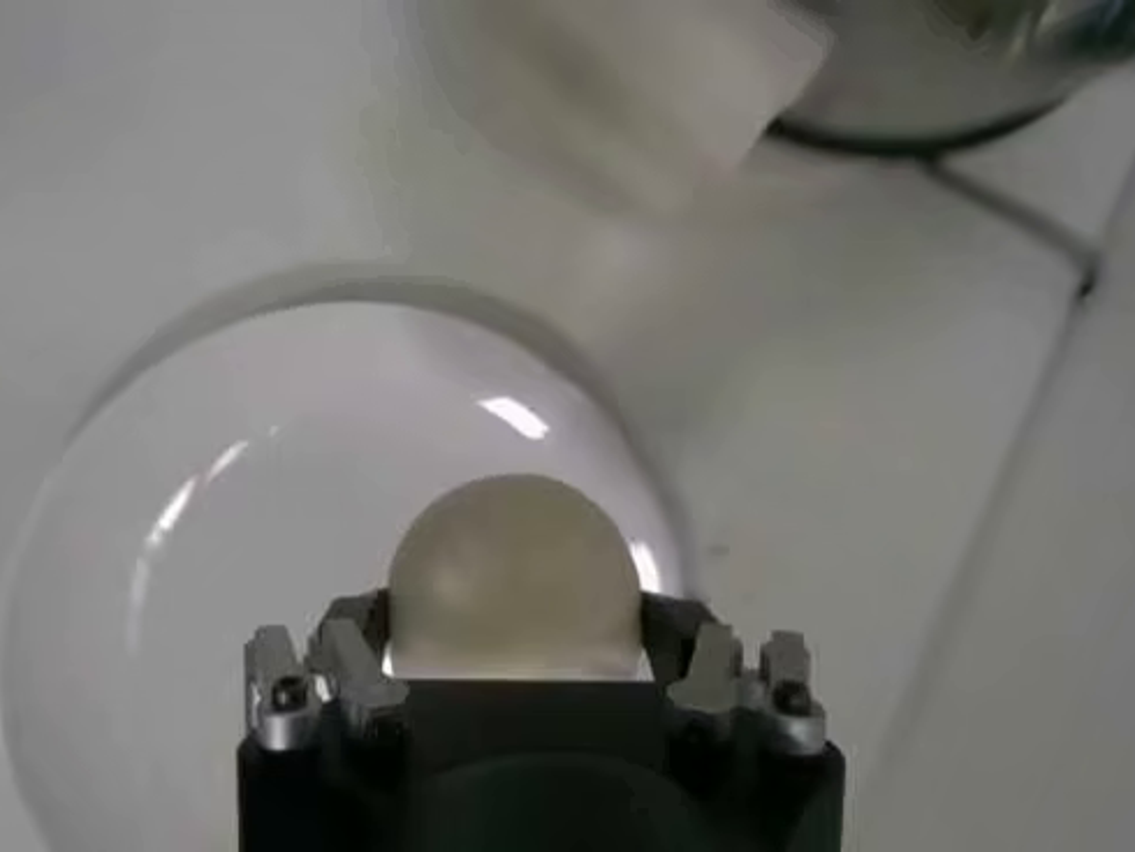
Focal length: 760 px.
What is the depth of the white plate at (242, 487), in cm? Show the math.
Physical span ~ 29.9 cm
Edge pixels: (5, 715), (574, 386)
Span in the image = sqrt((574 - 5)**2 + (715 - 386)**2) = 657 px
Distance = focal length * physical span / span in the image = 760 * 29.9 / 657 = 34.6 cm
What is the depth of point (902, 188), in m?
0.437
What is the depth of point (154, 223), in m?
0.356
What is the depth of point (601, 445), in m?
0.391
